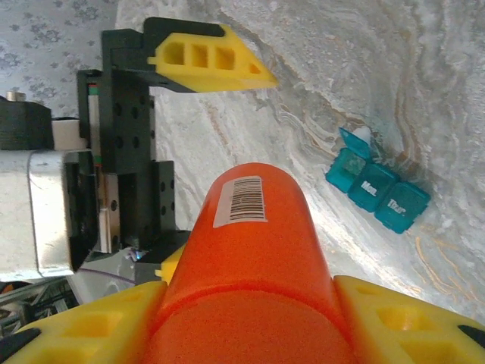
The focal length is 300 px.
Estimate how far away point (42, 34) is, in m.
0.554
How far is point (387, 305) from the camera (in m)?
0.070
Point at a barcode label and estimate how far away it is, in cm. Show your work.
Pixel: (241, 200)
Endpoints: (218, 203), (263, 198)
Size in the image = sqrt((263 - 218)^2 + (203 - 198)^2) = 45 px
Physical size: about 1.7 cm
Distance from the camera = focal length * physical size / size in the image = 300 * 1.7 / 45 = 11.3 cm
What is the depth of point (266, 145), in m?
0.365
